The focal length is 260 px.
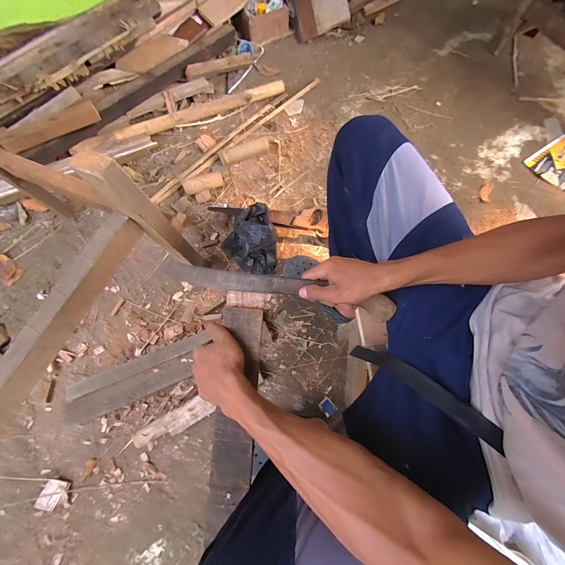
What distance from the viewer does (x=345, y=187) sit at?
0.465 metres

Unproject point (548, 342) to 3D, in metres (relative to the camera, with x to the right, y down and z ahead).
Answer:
(0.318, 0.071, 0.306)

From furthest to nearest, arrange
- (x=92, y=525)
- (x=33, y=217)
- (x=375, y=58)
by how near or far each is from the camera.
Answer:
(x=375, y=58) → (x=33, y=217) → (x=92, y=525)

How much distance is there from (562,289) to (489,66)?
4.907ft

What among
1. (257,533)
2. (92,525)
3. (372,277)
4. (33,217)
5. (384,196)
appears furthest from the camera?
(33,217)

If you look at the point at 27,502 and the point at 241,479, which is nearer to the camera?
the point at 241,479

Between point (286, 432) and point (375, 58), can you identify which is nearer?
point (286, 432)

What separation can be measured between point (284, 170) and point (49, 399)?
1.000 metres

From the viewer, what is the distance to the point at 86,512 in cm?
62.7

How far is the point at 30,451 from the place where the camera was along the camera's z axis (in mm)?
675

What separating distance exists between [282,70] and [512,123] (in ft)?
3.306

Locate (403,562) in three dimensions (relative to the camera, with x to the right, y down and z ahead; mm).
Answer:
(94, 218, 199)

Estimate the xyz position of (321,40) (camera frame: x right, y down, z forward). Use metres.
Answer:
(0.184, -1.125, 1.191)

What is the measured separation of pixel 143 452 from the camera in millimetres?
668

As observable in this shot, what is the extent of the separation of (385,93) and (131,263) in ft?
3.990

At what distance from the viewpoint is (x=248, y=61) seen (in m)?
1.050

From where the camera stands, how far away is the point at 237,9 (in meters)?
1.045

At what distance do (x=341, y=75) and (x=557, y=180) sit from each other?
0.971 metres

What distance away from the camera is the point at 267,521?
0.243m

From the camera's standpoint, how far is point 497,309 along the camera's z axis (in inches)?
14.13

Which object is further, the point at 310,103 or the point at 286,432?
the point at 310,103

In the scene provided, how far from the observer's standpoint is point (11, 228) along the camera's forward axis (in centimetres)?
85.2

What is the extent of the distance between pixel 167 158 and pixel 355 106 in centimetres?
80.0
